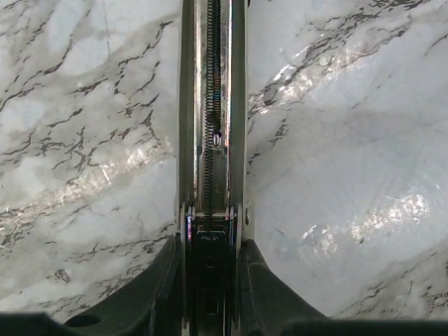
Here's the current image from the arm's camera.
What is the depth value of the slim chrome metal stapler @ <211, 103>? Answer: Close to 126 millimetres.
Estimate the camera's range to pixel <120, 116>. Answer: I'd estimate 166 millimetres.
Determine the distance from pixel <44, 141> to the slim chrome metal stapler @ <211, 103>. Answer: I get 84 millimetres.
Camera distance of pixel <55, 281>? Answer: Depth: 172 millimetres.
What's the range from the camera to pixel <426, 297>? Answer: Pixel <426, 297> sits about 168 millimetres away.
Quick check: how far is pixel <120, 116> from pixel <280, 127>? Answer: roughly 68 millimetres
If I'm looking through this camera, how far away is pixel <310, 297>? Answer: I'd estimate 169 millimetres.
